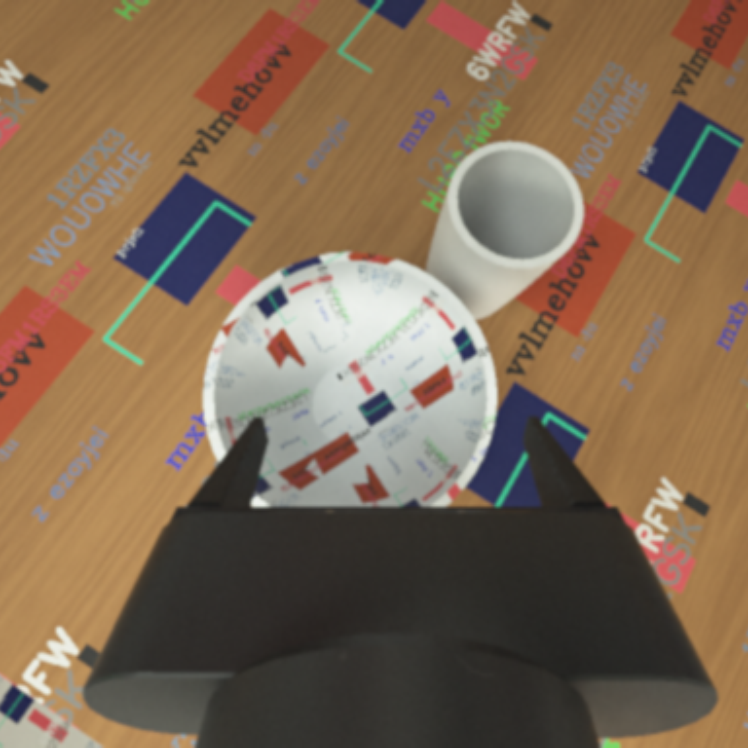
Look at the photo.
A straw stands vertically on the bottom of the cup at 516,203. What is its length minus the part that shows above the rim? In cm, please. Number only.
8.1
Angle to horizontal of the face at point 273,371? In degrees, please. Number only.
53
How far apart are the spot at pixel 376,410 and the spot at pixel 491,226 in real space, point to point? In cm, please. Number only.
12.8
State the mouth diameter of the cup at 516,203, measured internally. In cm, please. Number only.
5.3
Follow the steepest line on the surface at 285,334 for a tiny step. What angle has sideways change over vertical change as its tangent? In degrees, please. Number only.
31
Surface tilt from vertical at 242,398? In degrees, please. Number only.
22
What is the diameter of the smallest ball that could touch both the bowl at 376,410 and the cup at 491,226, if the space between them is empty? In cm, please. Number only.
1.3
